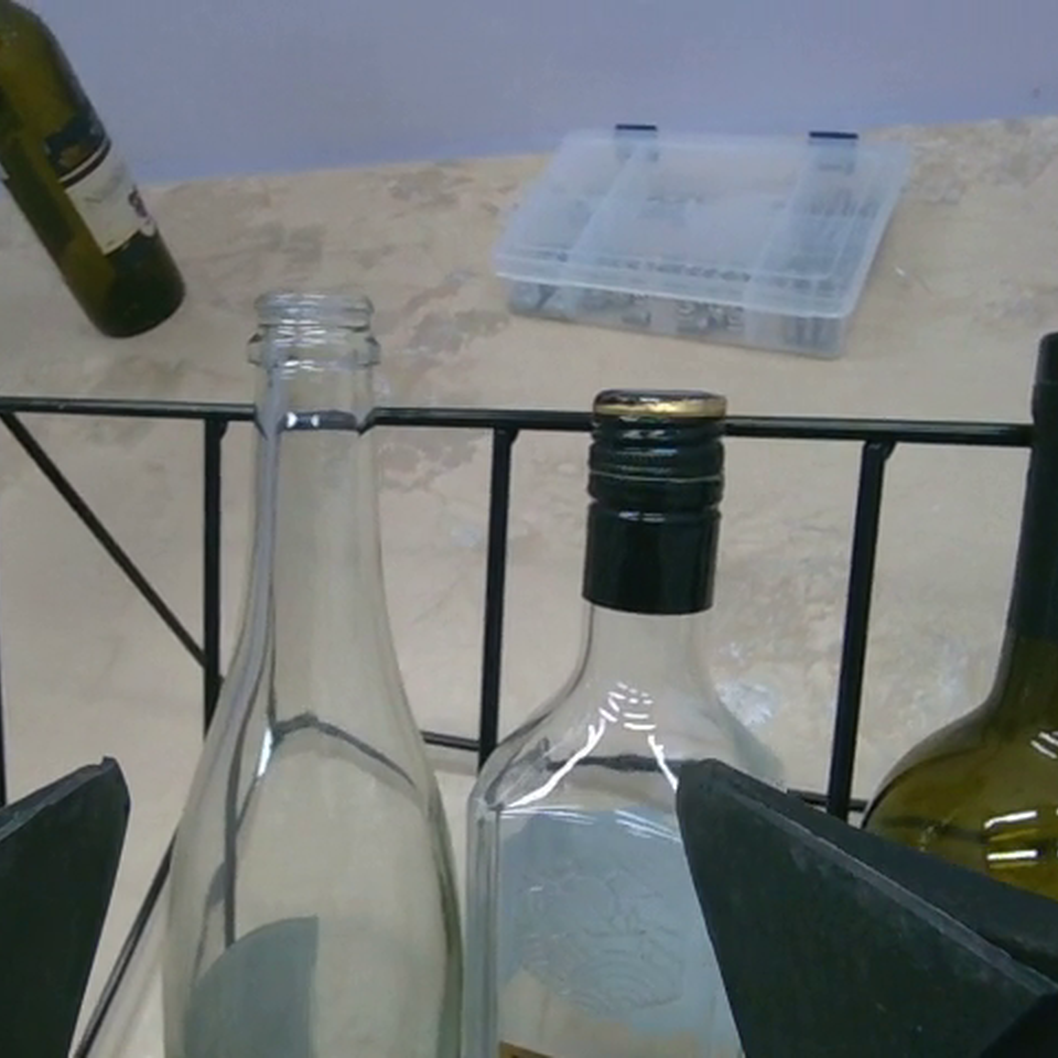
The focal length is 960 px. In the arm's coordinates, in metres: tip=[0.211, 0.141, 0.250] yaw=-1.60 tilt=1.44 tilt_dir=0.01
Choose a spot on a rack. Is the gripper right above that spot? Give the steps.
Rack: pixel (876, 435)
Where the gripper would land: (508, 948)
Offset right in the image ~ 0.097 m
Offset up in the image ~ 0.081 m
Image right, in the arm's axes = (cos(yaw), sin(yaw)) = (cos(-1.60), sin(-1.60)) = (-0.029, -1.000)
Image up, in the arm's axes = (-sin(yaw), cos(yaw)) = (1.000, -0.029)
Move = offset right * image right + offset up * image up = 0.097 * (-0.029, -1.000) + 0.081 * (1.000, -0.029) = (0.078, -0.099) m
Goal = tip + move = (0.211, 0.141) + (0.078, -0.099) = (0.289, 0.042) m
Distance to move = sqrt(0.078**2 + (-0.099)**2) = 0.126 m
Lined up (within 0.02 m)? 0.126 >= 0.02, so no
